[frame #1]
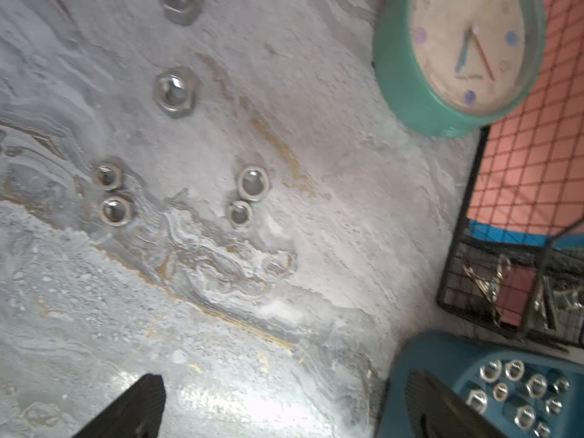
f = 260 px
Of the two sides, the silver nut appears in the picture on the left.
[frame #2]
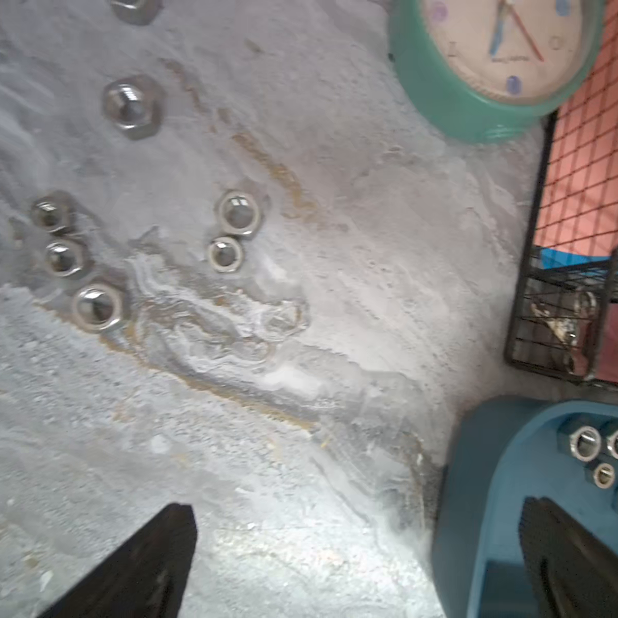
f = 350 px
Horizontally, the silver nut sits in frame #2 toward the left.
